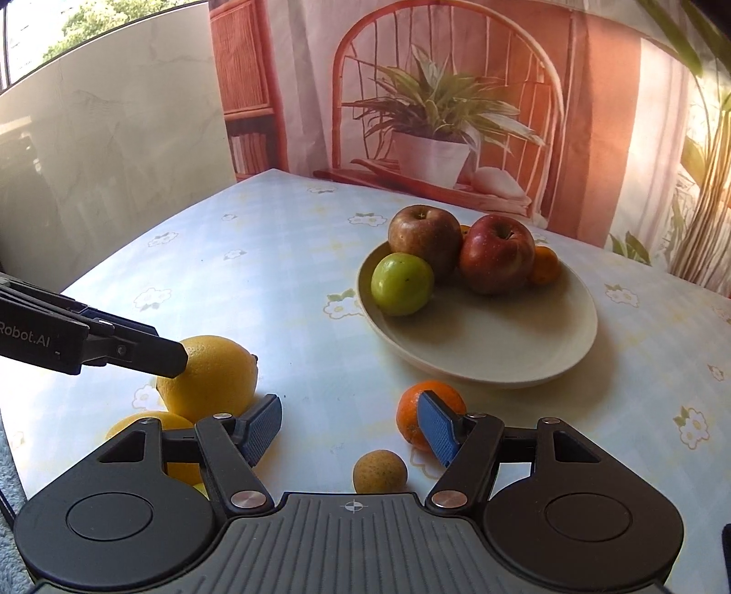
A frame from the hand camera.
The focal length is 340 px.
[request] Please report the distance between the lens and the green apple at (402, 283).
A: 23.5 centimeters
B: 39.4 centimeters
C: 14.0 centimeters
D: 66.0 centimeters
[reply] A
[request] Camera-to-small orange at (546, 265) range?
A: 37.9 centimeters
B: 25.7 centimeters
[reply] B
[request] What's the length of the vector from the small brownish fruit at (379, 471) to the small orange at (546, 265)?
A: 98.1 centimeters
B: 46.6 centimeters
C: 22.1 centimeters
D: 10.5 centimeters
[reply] C
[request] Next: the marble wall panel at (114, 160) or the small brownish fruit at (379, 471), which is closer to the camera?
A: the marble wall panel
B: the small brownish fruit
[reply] B
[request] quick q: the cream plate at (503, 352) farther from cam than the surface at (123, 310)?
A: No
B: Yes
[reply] A
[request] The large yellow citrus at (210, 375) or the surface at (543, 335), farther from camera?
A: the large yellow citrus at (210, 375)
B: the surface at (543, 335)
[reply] B
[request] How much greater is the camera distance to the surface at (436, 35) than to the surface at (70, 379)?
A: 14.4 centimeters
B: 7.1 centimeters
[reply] A
